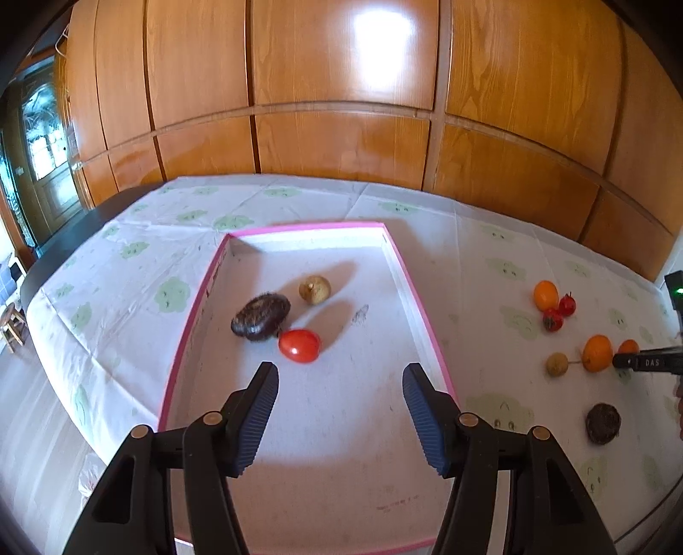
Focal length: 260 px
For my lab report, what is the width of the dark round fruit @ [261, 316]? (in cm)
4.4cm.
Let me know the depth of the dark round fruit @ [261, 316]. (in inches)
7.4in.
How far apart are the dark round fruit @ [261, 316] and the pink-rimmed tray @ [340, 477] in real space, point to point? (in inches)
4.9in.
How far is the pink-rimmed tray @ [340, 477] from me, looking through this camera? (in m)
0.137m.
